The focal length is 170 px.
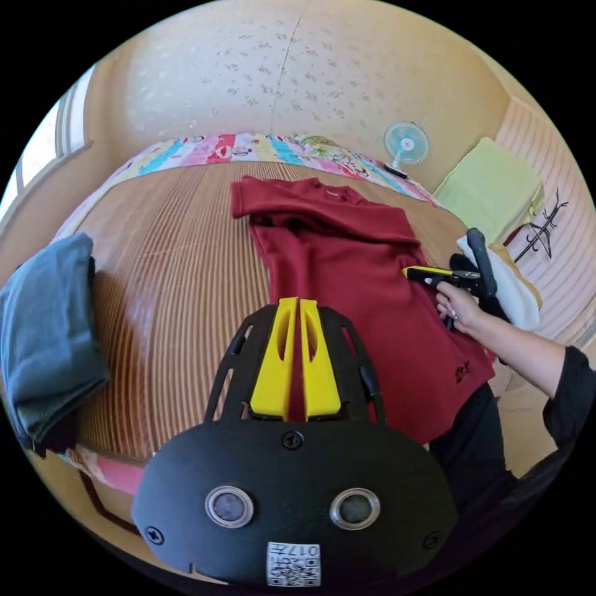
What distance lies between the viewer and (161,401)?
0.158 m

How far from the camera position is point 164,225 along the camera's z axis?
310 mm

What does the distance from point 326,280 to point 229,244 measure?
19.7 centimetres

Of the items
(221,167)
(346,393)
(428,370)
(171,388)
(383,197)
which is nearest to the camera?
(346,393)

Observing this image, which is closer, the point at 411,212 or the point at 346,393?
the point at 346,393

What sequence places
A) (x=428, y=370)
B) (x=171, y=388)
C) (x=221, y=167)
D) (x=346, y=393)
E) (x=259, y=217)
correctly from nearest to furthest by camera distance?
(x=346, y=393)
(x=171, y=388)
(x=428, y=370)
(x=259, y=217)
(x=221, y=167)

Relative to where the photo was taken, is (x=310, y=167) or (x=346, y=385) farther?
(x=310, y=167)

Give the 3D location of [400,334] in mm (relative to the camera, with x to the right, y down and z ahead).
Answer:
(172, 52, 267)

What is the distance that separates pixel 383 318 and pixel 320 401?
0.251 meters

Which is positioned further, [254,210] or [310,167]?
[310,167]

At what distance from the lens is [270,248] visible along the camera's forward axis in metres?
0.298

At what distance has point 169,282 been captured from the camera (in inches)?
9.67

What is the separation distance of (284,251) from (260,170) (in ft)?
1.636

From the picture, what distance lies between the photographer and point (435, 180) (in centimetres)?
146.2

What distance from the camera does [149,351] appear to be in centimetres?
18.6

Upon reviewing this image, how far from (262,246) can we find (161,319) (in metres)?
0.210

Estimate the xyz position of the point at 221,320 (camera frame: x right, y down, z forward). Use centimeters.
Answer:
(-11.2, 2.3, 23.4)

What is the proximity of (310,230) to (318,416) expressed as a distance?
1.143 feet

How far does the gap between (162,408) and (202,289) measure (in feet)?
0.601

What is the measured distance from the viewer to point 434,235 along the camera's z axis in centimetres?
60.3

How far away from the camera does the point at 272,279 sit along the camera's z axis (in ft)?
0.884

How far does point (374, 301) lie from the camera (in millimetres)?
288

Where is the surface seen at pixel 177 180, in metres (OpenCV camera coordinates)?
(-0.429, -0.431, 0.430)
